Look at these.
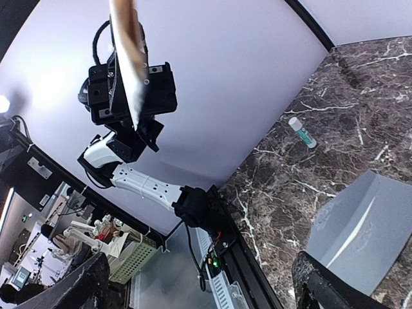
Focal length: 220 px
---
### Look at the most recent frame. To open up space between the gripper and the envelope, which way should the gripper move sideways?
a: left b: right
a

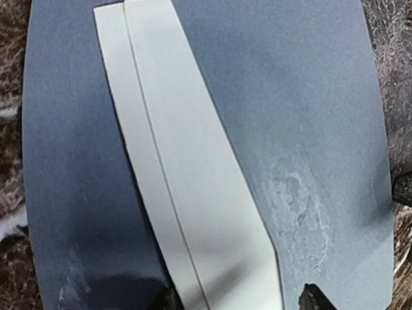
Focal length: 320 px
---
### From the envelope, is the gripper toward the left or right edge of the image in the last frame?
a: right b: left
b

